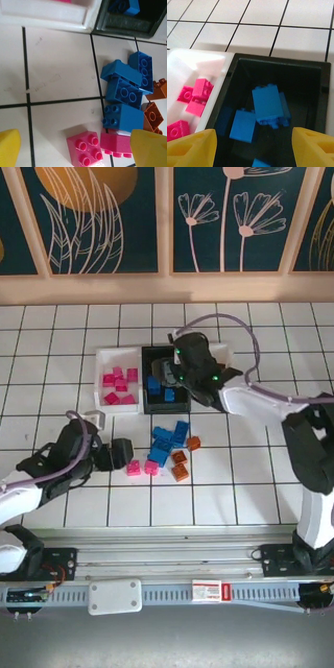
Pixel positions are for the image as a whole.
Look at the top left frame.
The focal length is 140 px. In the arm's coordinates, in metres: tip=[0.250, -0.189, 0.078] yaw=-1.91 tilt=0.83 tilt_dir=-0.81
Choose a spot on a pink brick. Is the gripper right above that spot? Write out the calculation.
Pink brick: pixel (85, 150)
Spot straight below the gripper: (46, 130)
Offset right in the image: about 0.039 m
Offset up in the image: about -0.021 m
Image right, in the arm's axes = (cos(yaw), sin(yaw)) = (cos(-1.91), sin(-1.91)) = (-0.333, -0.943)
Image up, in the arm's axes = (-sin(yaw), cos(yaw)) = (0.943, -0.333)
Move = offset right * image right + offset up * image up = 0.039 * (-0.333, -0.943) + (-0.021) * (0.943, -0.333) = (-0.033, -0.030) m
New position = tip + move = (0.250, -0.189) + (-0.033, -0.030) = (0.217, -0.219) m
Length of the move = sqrt((-0.033)^2 + (-0.030)^2) = 0.045 m
Lined up (within 0.02 m)? 0.045 >= 0.02, so no
